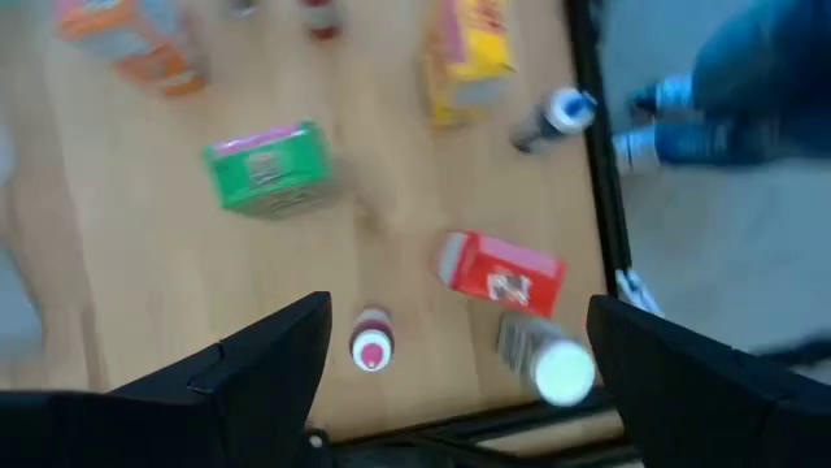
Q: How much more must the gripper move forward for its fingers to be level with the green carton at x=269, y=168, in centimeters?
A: 16 centimeters
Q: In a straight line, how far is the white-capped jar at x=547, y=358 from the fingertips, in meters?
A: 0.22 meters
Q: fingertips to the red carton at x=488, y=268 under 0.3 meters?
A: Yes
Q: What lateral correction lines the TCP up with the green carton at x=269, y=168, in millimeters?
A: Left 104 millimeters
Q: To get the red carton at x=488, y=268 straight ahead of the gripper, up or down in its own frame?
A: Down
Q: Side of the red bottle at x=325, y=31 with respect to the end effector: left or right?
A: Left
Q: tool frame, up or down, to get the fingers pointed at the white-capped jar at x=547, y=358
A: Down
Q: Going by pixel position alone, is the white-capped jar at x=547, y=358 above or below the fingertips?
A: Below
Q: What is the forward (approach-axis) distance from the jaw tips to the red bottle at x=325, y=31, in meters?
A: 0.31 meters
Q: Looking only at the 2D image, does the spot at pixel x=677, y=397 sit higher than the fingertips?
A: No
